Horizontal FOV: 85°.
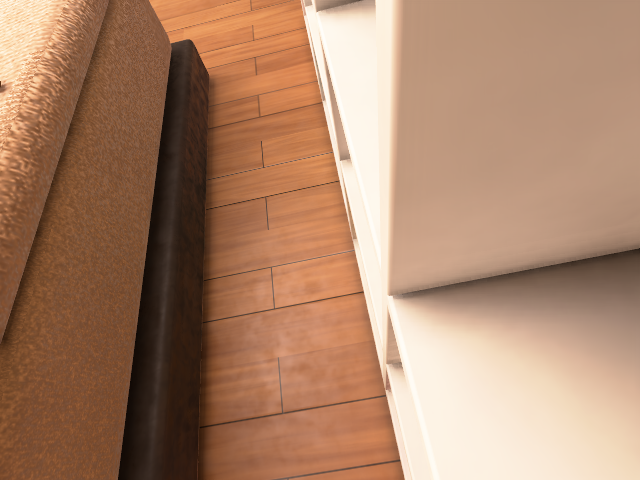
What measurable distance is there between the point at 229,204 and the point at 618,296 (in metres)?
1.073

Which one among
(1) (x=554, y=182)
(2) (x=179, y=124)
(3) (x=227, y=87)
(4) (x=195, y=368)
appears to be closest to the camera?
(1) (x=554, y=182)

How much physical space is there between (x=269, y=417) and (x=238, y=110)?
43.75 inches

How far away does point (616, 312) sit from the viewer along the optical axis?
231 mm

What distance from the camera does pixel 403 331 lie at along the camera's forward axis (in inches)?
9.71

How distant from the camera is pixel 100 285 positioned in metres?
0.677

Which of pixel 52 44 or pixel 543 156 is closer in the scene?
pixel 543 156

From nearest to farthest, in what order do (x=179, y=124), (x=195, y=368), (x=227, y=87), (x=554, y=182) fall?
(x=554, y=182) < (x=195, y=368) < (x=179, y=124) < (x=227, y=87)

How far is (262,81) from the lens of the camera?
1.462m

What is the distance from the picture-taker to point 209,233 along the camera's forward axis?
112.6 cm

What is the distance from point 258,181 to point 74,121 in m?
0.563

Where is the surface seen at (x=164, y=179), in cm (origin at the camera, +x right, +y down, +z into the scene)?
(-45.3, -17.6, 102.2)

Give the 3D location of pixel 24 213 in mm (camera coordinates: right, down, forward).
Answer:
(-459, -41, 545)

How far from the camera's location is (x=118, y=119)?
85.1 cm

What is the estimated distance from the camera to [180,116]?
1.152 m

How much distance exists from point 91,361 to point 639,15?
0.765m

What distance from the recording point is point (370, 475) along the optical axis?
0.749m

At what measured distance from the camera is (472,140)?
12.9 cm

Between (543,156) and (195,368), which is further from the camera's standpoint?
(195,368)

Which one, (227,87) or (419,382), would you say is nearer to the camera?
(419,382)

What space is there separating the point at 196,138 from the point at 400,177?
3.944 ft

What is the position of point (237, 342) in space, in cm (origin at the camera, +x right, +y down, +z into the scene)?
(-22.0, 27.4, 93.7)

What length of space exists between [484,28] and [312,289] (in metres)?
0.907
